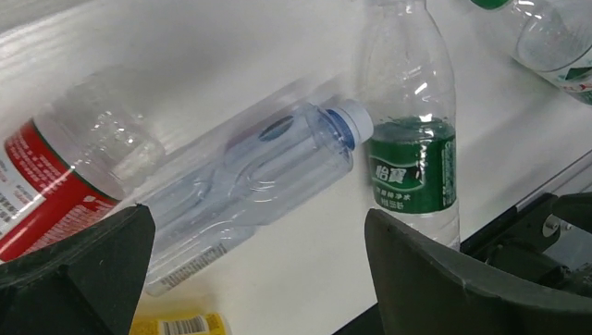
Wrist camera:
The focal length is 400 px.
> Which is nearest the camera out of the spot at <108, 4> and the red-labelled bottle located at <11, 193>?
It's the red-labelled bottle located at <11, 193>.
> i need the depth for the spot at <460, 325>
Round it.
7 centimeters.
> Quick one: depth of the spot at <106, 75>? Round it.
Roughly 23 centimeters from the viewpoint.
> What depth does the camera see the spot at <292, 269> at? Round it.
Its depth is about 34 centimeters.
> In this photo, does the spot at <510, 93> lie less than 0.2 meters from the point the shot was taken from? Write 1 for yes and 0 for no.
0
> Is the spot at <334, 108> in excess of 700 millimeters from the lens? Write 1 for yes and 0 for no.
0
